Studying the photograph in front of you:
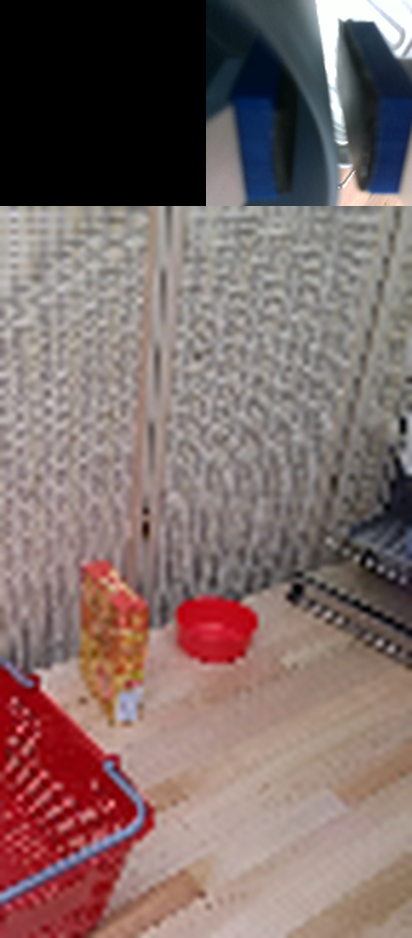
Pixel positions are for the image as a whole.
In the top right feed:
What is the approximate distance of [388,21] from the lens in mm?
236

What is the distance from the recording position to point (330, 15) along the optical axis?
0.747 feet

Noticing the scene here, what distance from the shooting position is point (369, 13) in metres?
0.231

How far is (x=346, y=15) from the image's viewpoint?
230 millimetres

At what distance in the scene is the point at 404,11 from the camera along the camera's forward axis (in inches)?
9.35

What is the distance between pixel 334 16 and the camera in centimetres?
22.9

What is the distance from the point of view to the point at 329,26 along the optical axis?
0.231 m

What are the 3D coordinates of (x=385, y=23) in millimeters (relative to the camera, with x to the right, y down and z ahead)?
(90, -70, 236)

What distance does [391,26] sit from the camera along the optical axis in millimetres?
240

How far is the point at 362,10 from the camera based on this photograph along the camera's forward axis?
227 millimetres
